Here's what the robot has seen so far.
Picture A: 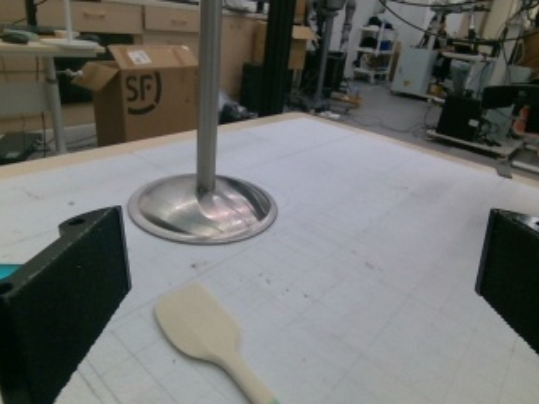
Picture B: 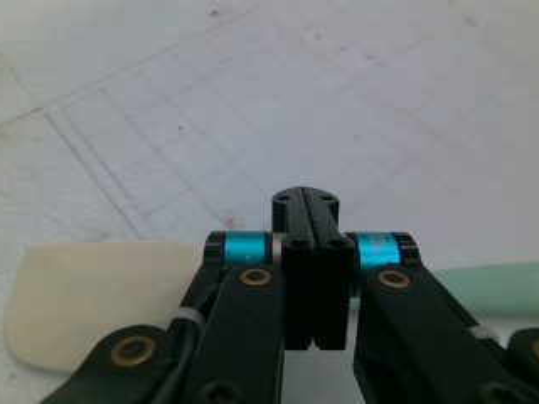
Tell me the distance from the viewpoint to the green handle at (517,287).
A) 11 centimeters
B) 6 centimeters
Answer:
A) 11 centimeters
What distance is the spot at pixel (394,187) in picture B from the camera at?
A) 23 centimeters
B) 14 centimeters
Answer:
B) 14 centimeters
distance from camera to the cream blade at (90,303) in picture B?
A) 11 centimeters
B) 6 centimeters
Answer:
A) 11 centimeters
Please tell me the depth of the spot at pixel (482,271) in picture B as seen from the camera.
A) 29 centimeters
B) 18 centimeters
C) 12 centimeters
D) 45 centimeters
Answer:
C) 12 centimeters
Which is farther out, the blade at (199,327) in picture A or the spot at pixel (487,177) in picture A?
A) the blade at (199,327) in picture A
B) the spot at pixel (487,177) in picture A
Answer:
B) the spot at pixel (487,177) in picture A
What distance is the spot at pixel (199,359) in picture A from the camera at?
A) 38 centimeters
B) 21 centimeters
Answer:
B) 21 centimeters
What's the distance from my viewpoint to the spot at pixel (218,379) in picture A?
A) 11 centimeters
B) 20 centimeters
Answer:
B) 20 centimeters
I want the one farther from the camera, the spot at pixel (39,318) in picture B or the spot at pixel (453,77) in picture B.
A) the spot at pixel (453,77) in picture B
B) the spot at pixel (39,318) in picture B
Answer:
A) the spot at pixel (453,77) in picture B
